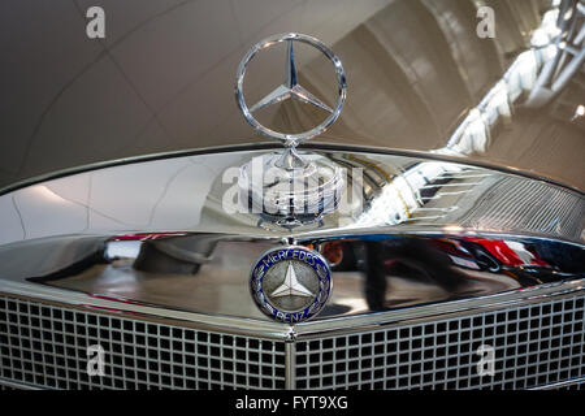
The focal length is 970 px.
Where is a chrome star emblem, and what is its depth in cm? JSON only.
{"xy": [290, 89], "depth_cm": 69.3}
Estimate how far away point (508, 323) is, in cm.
70.9
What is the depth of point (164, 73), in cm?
75.7
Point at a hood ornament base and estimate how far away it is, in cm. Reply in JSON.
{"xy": [291, 187], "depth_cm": 67.3}
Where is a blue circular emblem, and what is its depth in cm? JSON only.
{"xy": [291, 284], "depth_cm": 66.3}
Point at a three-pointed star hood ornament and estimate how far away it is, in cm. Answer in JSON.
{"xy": [290, 167], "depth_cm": 68.6}
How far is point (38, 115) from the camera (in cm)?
74.4
